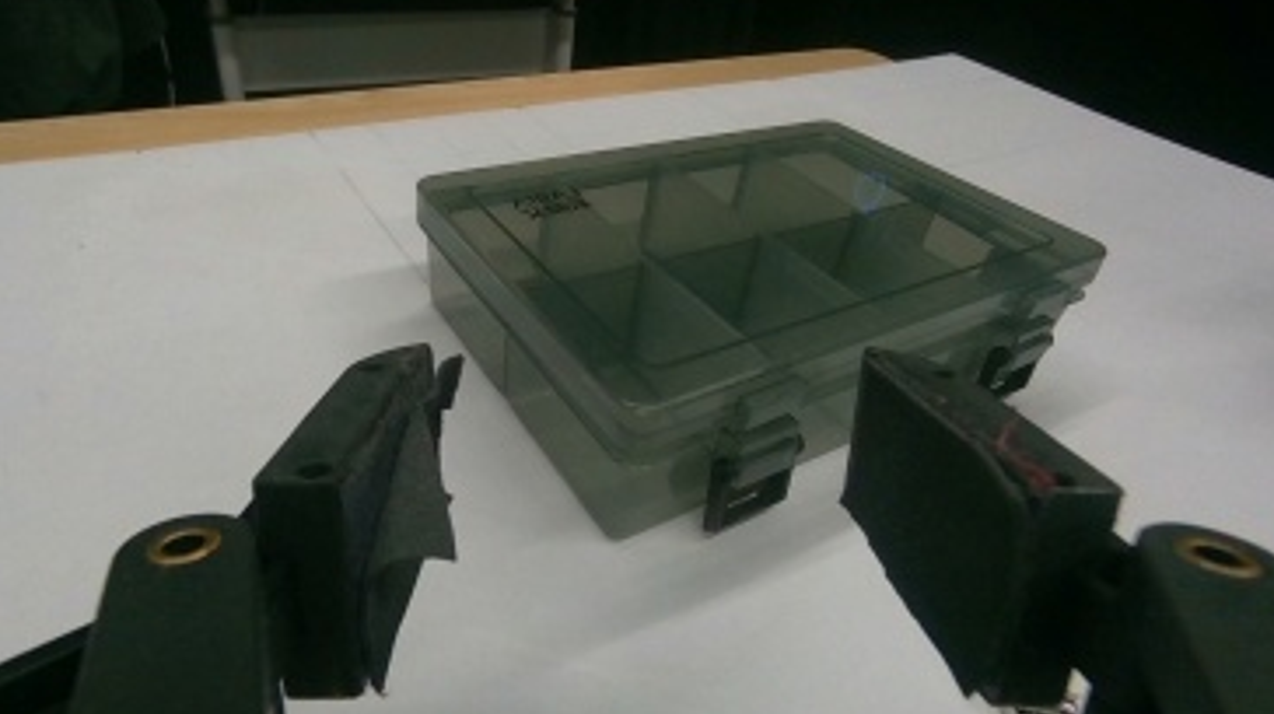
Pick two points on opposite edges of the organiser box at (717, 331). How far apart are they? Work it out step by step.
Real span ≈ 20.9 cm
Edge pixels: (476, 365), (1090, 281)
Span in the image = √((1090 − 476)² + (365 − 281)²) = 620 px
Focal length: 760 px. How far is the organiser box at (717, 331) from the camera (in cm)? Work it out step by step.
Distance = focal length × real span / span in the image = 760 × 20.9 / 620 = 25.6 cm
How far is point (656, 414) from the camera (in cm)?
17.5
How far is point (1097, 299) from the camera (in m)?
0.336
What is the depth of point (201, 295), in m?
0.270
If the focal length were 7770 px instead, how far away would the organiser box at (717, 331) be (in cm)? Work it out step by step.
Distance = focal length × real span / span in the image = 7770 × 20.9 / 620 = 261.9 cm
